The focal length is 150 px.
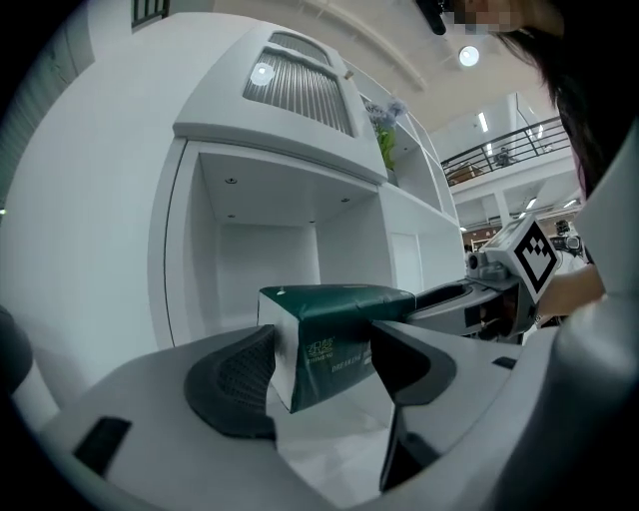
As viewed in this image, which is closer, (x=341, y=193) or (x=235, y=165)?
(x=235, y=165)

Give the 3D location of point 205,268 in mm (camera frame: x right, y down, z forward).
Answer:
(-165, 23, 184)

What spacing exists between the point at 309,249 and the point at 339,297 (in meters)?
0.350

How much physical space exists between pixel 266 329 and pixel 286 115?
8.97 inches

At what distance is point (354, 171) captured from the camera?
21.0 centimetres

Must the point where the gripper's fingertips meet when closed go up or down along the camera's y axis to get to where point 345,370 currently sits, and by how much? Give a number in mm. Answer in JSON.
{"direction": "down", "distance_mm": 25}

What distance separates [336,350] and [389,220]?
0.472 m

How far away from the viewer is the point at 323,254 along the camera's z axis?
15.45 inches

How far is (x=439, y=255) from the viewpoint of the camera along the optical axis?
70.3 cm

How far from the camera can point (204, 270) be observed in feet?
0.578

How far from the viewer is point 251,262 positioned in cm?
34.8

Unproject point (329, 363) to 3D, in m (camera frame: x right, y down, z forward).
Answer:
(0.005, 0.066, 0.078)

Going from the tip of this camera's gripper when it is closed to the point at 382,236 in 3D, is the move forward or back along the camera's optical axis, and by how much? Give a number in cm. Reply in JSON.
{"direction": "forward", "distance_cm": 13.0}

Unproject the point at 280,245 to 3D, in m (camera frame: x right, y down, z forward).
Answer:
(-0.108, -0.022, 0.390)

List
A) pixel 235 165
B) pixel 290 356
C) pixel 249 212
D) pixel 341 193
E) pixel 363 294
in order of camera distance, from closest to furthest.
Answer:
pixel 290 356 < pixel 363 294 < pixel 235 165 < pixel 341 193 < pixel 249 212

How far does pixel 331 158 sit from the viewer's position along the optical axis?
18.1 cm

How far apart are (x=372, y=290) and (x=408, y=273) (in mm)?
735

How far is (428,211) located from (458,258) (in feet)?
1.559

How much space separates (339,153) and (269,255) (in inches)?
11.27

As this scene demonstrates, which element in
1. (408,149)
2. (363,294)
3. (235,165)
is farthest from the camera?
(408,149)

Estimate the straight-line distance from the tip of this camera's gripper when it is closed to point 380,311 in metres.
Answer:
0.038

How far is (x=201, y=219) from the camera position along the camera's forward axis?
0.512ft

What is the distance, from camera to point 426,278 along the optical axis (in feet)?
2.510

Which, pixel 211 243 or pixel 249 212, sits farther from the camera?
pixel 249 212

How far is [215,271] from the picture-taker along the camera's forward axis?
0.921 ft

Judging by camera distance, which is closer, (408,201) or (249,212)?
(249,212)

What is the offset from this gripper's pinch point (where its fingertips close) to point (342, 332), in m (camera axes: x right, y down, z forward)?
(0.005, -0.008, -0.030)
